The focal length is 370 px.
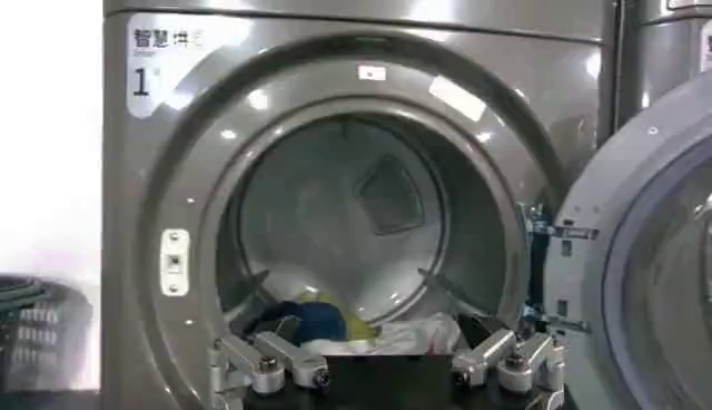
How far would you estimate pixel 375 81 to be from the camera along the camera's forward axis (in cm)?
24.0

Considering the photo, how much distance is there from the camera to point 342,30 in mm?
239

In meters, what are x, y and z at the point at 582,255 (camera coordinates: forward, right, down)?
(0.204, 0.128, 0.028)

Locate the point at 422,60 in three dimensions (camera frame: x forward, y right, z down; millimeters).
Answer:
(233, 44, -92)

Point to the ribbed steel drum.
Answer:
[367, 213]

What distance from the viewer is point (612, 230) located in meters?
0.199

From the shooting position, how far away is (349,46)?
9.52 inches

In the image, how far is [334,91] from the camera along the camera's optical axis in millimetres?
232

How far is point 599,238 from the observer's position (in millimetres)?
201

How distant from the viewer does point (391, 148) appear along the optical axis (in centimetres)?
28.4

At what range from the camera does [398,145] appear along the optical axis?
0.285 m
